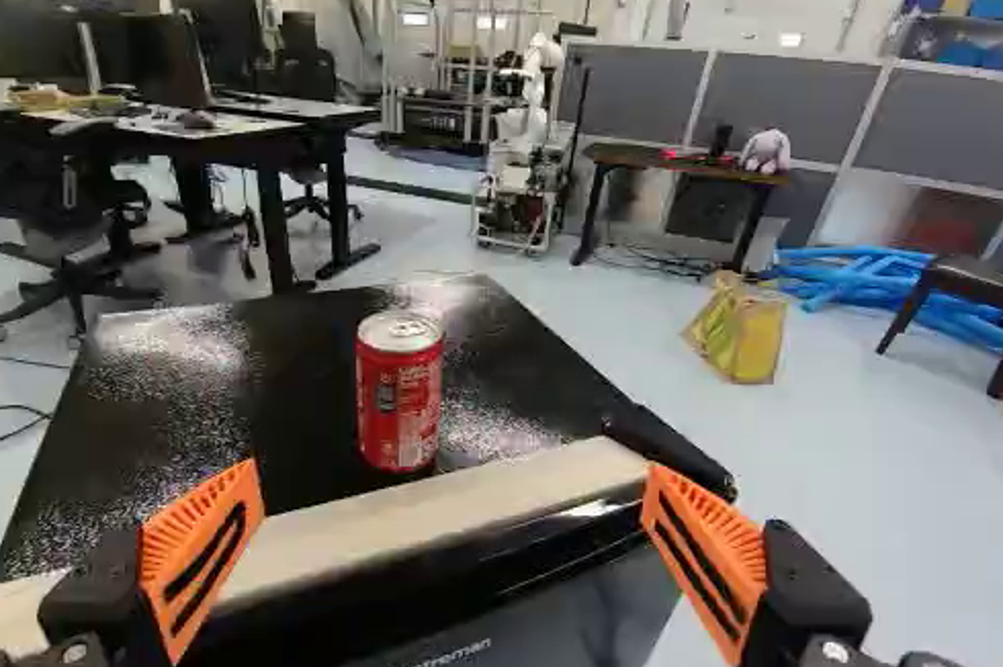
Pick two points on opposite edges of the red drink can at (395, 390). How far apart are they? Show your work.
Physical size ≈ 5.5 cm
Edges: (357, 390), (441, 390)
Size in the image = 441 − 357 = 84 px
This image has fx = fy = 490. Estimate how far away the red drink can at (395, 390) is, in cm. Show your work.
Distance = focal length × physical size / size in the image = 490 × 5.5 / 84 = 32.1 cm
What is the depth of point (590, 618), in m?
0.37
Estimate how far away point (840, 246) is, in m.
2.91
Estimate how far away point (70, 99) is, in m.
2.04
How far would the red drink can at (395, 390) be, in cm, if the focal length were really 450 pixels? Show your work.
Distance = focal length × physical size / size in the image = 450 × 5.5 / 84 = 29.5 cm
